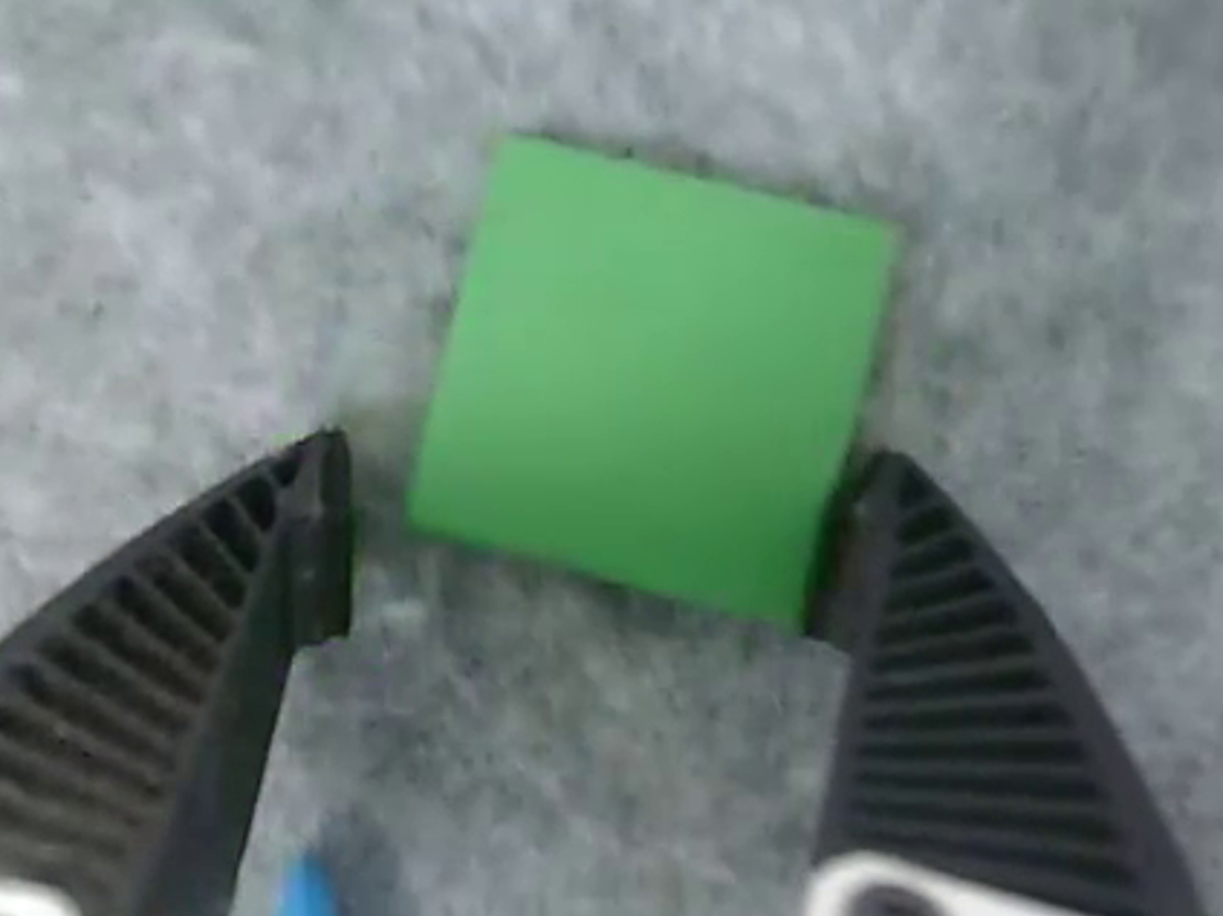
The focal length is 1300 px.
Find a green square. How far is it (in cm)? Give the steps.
Position in the image: (654, 371)
Edge pixels: (453, 327), (851, 428)
Apparent span = √((851 − 453)² + (428 − 327)²) = 411 px
True span ≈ 3.4 cm
Depth = focal length × true span ÷ apparent span = 1300 × 3.4 ÷ 411 = 10.8 cm
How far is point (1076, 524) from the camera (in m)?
0.113
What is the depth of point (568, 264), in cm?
10.8
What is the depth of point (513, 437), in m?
0.108
